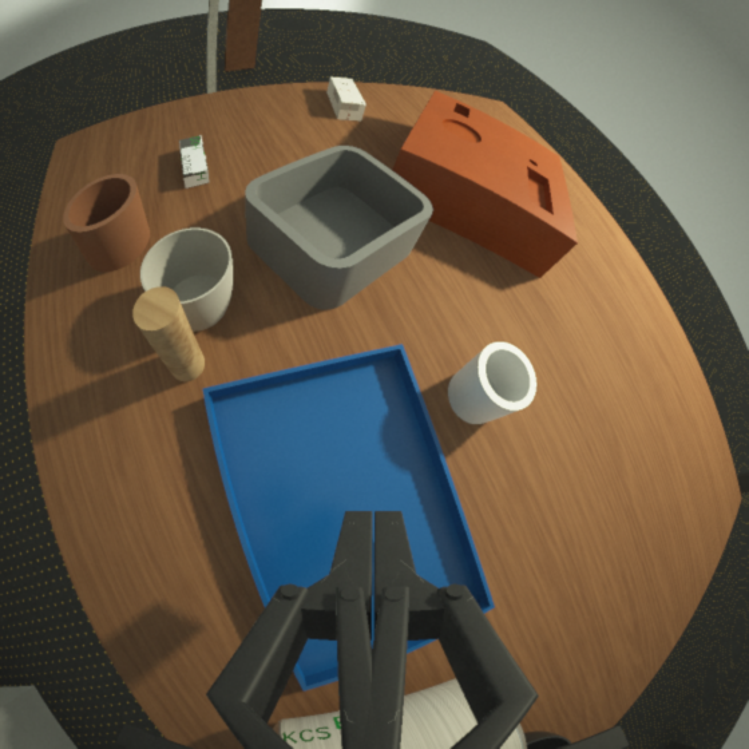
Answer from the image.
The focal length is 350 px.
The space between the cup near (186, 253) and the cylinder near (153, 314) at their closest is 0.5 cm.
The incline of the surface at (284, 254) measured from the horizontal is 90°.
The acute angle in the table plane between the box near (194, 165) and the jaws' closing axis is 65°.
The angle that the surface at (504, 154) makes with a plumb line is 90°.
